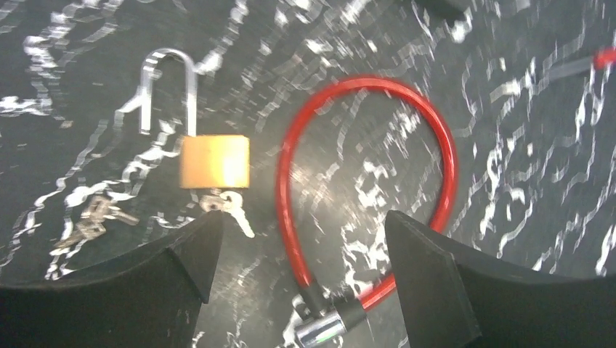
[request] Which side should the gripper move toward to increase its distance from the brass padlock at [214, 155]?
[reply] Right.
[request] To back the gripper away from the screwdriver at [597, 61] along the image's horizontal axis, should it move left or right?
[reply] Left.
[request] Which way does the brass padlock at [214, 155] have to go in the picture to reach the screwdriver at [597, 61]? Up or down?
[reply] Up.
